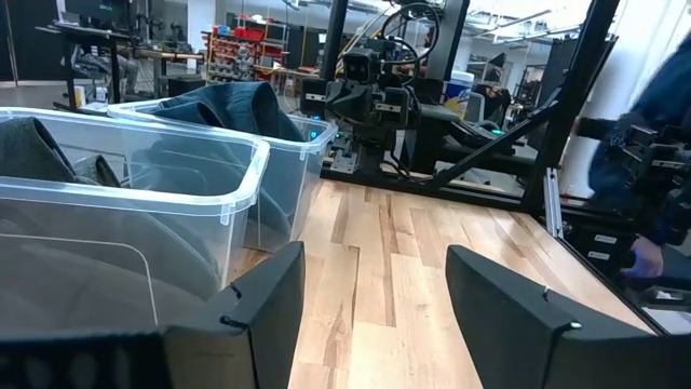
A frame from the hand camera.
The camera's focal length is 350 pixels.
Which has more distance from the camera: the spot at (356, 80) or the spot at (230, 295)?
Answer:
The spot at (356, 80)
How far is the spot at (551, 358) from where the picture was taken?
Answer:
6.1 cm
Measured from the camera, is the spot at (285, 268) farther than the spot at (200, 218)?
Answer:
Nope
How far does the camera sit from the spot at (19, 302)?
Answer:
24.9 cm
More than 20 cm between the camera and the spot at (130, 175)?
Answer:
Yep
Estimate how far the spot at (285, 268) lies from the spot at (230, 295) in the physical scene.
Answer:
1.7 cm
